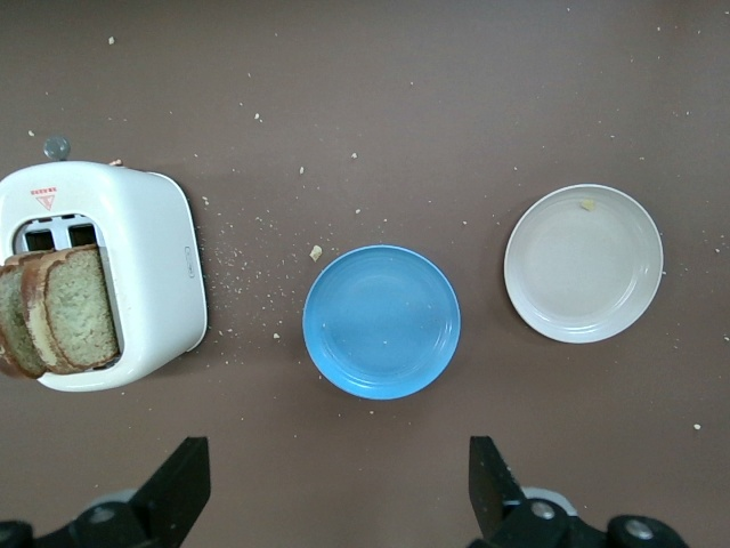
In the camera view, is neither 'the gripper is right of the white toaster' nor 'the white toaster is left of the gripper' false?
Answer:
yes
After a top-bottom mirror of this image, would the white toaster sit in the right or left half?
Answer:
left
